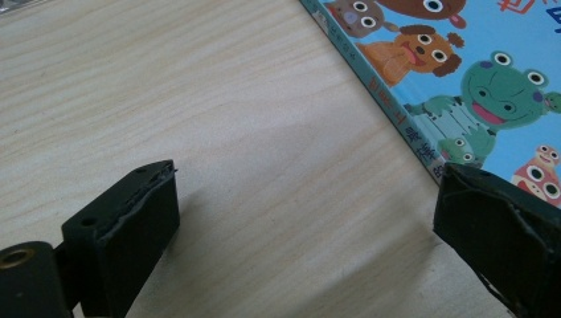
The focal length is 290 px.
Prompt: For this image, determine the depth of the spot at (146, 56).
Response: ~13.0 cm

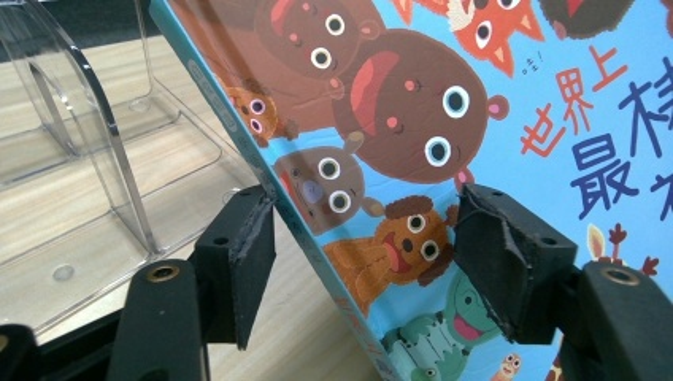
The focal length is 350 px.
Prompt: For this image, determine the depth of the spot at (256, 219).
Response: ~8.2 cm

